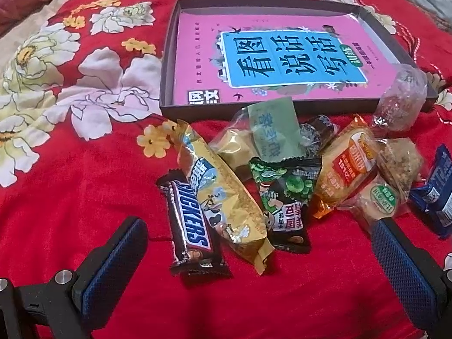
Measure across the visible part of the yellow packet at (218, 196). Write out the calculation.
Actual size ≈ 3.2 cm
Edges: (201, 209), (240, 181)
Size in pixels = √((240 - 201)² + (209 - 181)²) = 48 px
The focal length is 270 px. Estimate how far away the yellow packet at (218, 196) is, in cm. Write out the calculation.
Distance from the camera = focal length × actual size / size in pixels = 270 × 3.2 / 48 = 18.0 cm
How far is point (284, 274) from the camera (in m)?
0.170
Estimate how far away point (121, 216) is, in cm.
17.3
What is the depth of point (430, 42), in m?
0.383
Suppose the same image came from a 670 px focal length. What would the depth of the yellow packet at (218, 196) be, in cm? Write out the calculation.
Distance from the camera = focal length × actual size / size in pixels = 670 × 3.2 / 48 = 44.7 cm
